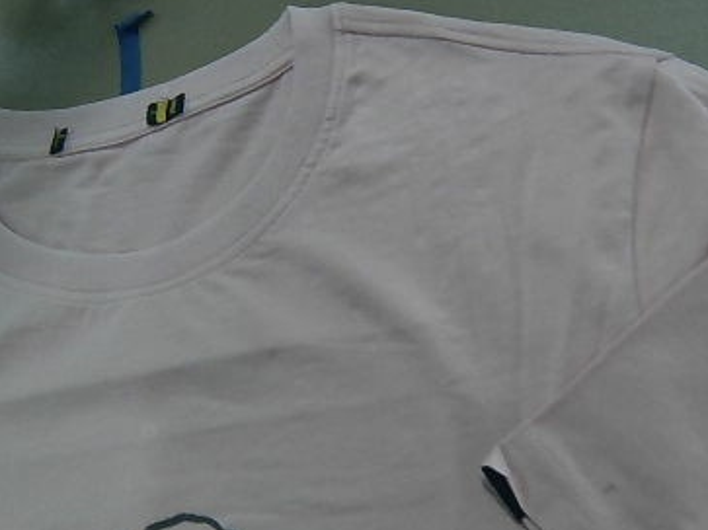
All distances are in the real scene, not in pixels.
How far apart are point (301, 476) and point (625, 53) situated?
0.611 feet

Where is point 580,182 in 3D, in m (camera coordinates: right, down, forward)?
(0.077, -0.028, 0.305)

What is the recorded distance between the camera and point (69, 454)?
0.34 metres

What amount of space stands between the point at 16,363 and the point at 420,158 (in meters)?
0.17

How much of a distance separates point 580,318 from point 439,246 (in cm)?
5.7

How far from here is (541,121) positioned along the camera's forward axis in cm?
32.0

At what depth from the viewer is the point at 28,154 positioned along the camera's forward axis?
40.2cm

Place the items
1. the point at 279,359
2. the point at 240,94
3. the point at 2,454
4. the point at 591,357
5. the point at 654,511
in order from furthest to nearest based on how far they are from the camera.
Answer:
1. the point at 240,94
2. the point at 2,454
3. the point at 279,359
4. the point at 591,357
5. the point at 654,511

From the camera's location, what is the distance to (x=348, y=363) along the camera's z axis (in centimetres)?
31.0

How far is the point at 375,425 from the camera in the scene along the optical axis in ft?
0.97

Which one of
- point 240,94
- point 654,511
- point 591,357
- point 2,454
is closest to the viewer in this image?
point 654,511

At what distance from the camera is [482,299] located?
0.30 metres

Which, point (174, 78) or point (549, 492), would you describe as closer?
point (549, 492)

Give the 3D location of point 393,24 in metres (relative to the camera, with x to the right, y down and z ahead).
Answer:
(0.016, -0.095, 0.360)

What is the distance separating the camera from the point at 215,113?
14.71 inches

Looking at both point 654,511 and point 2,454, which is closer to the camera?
point 654,511

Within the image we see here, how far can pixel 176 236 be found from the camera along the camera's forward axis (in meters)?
0.36

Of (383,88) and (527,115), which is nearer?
(527,115)

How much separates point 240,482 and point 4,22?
259mm

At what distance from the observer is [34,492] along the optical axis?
0.34 meters

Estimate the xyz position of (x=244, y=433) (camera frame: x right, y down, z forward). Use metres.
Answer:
(-0.037, 0.058, 0.314)

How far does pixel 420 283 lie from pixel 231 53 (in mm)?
139

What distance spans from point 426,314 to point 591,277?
0.06m
